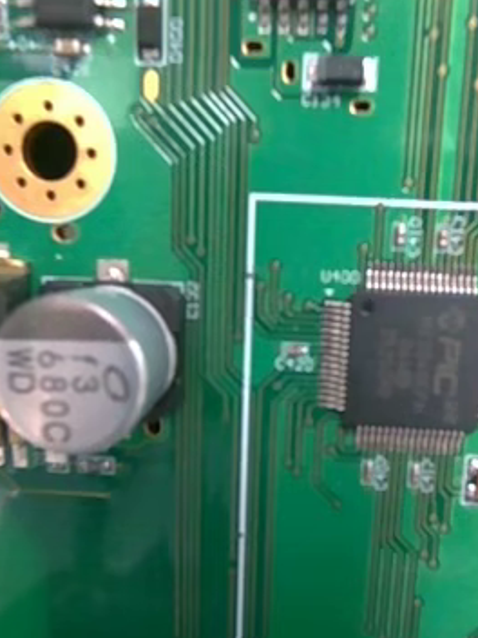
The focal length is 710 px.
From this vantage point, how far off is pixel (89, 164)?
around 2.1 in
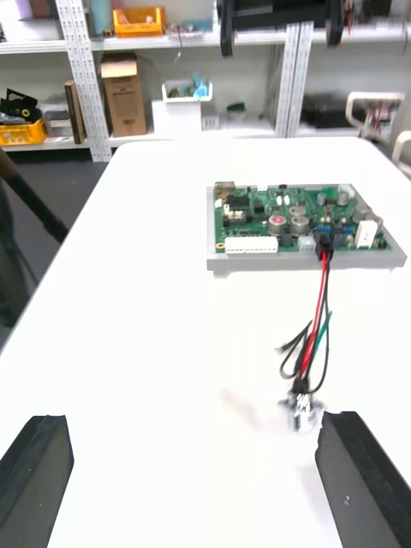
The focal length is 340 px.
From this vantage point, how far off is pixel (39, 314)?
around 19.2 in
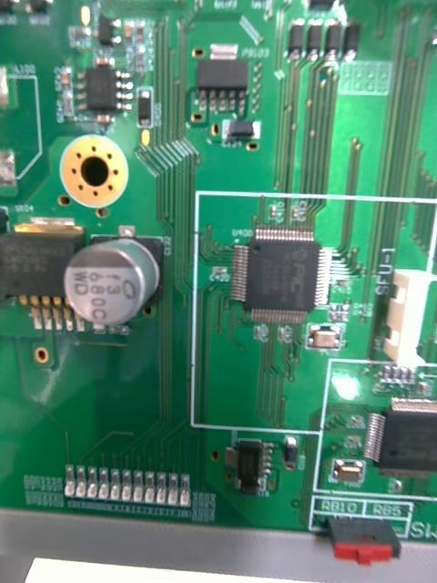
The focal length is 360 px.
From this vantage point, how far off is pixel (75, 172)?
around 2.0 in
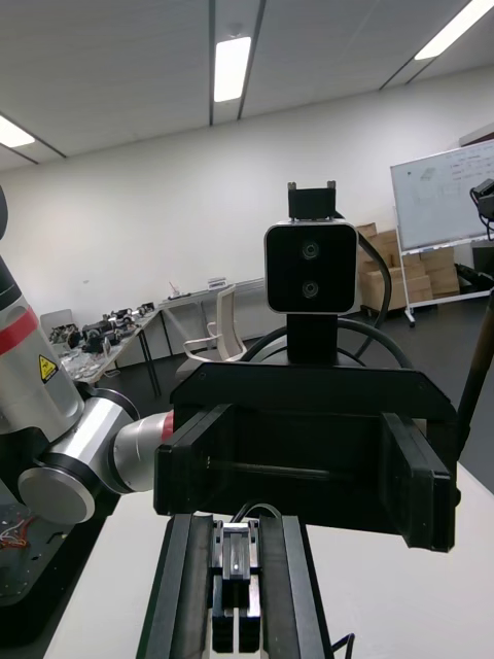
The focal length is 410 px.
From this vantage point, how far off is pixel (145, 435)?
around 11.8 in
